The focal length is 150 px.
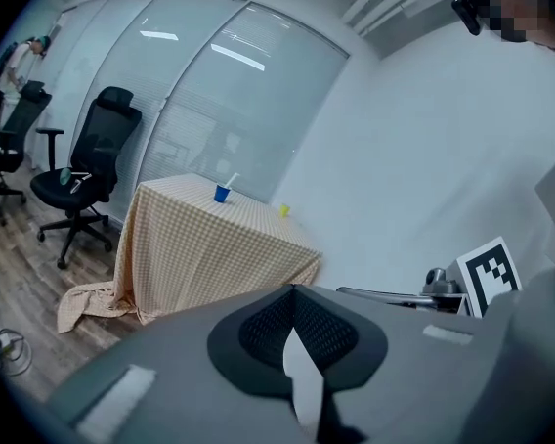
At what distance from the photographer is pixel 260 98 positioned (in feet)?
2.964

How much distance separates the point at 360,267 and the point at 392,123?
2.222 ft

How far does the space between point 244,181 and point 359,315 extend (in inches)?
44.55

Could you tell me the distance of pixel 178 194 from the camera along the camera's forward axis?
1.640 feet

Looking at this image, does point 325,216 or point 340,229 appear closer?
point 340,229

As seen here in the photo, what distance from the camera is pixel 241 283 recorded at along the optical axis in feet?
2.035

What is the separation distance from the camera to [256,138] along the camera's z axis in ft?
3.297

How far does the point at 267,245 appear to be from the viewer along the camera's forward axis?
584mm

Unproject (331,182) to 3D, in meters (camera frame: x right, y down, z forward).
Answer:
(0.302, -0.223, 0.773)

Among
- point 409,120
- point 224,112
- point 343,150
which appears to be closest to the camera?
point 409,120

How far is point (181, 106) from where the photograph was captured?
82.2 cm

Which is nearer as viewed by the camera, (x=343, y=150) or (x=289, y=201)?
(x=343, y=150)

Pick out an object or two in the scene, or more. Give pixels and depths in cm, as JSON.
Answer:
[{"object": "blue cup", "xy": [221, 195], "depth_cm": 64.0}]

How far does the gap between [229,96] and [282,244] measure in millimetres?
1113

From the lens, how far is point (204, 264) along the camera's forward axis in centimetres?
55.9

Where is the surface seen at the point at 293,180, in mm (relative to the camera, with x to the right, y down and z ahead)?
(122, -321, 1100)

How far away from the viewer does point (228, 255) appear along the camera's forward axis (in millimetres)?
567

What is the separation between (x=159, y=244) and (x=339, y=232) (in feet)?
2.545
